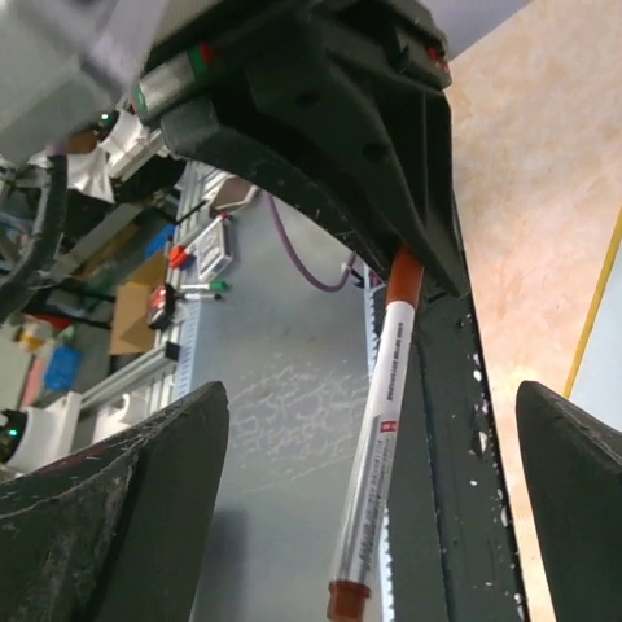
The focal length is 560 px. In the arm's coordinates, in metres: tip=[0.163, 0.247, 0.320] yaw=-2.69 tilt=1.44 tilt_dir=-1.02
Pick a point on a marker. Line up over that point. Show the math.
Marker: at (371, 472)
Going straight down, the gripper lands at: (406, 408)
Offset right in the image ≈ -0.006 m
Offset up in the image ≈ -0.018 m
Image right, in the arm's axes = (cos(yaw), sin(yaw)) = (cos(-2.69), sin(-2.69)) = (-0.900, -0.436)
Image up, in the arm's axes = (-sin(yaw), cos(yaw)) = (0.436, -0.900)
Move = offset right × image right + offset up × image up = -0.006 × (-0.900, -0.436) + (-0.018) × (0.436, -0.900) = (-0.002, 0.019) m
New position = tip + move = (0.163, 0.247) + (-0.002, 0.019) = (0.161, 0.266) m
Distance to move = √((-0.002)² + 0.019²) = 0.019 m
Lined up to begin with (within 0.02 m)? 0.019 < 0.02, so yes
